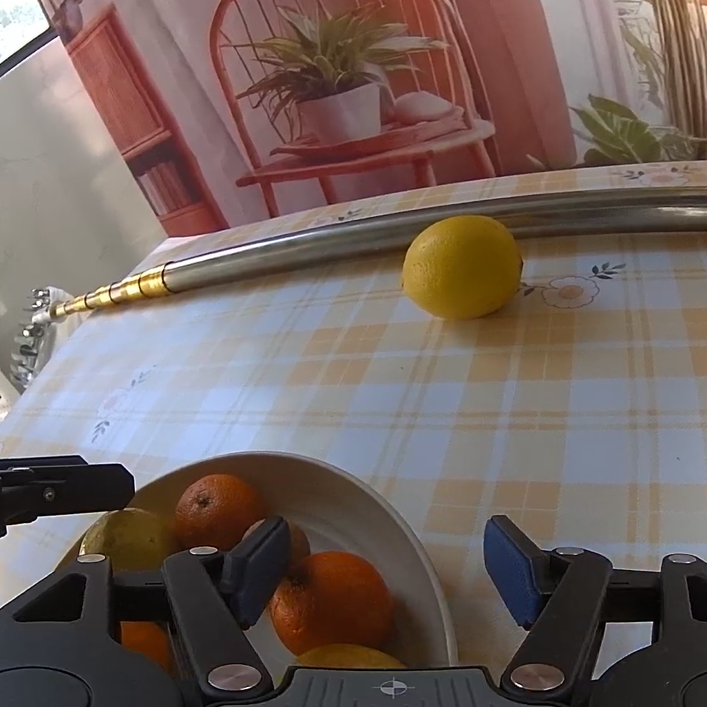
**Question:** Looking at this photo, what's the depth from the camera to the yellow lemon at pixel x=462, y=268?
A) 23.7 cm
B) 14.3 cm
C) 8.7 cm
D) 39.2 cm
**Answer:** A) 23.7 cm

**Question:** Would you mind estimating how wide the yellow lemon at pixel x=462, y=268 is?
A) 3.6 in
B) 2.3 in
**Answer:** B) 2.3 in

